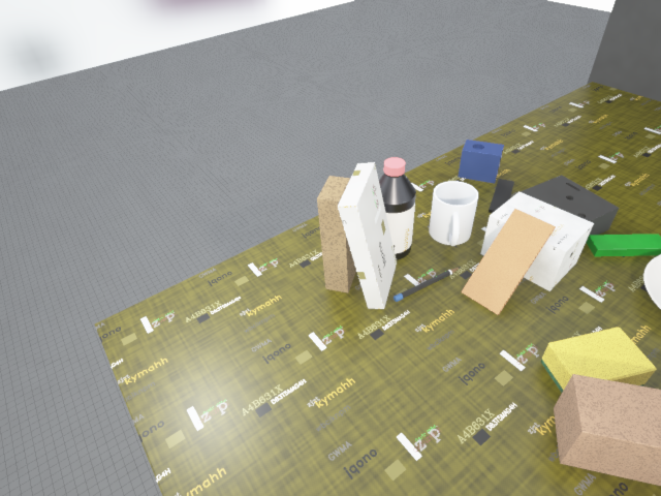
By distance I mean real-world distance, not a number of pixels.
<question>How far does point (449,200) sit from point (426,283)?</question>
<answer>0.174 meters.</answer>
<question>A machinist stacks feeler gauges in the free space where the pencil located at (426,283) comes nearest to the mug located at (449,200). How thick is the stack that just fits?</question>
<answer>0.034 meters.</answer>
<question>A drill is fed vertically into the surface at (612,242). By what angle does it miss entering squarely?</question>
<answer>0 deg.</answer>
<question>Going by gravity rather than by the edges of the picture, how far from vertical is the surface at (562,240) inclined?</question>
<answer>90 deg.</answer>
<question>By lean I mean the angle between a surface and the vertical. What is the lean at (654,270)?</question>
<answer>50 deg.</answer>
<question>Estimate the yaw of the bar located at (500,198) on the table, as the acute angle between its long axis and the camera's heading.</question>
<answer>28 deg.</answer>
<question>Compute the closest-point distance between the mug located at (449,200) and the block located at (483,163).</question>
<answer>0.137 meters.</answer>
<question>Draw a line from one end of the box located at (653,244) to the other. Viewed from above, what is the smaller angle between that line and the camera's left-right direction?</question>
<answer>2 deg.</answer>
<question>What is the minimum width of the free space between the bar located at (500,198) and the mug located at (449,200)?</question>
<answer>0.057 meters.</answer>
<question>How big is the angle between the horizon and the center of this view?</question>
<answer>42 deg.</answer>
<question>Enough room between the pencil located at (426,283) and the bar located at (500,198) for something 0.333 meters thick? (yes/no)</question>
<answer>No.</answer>
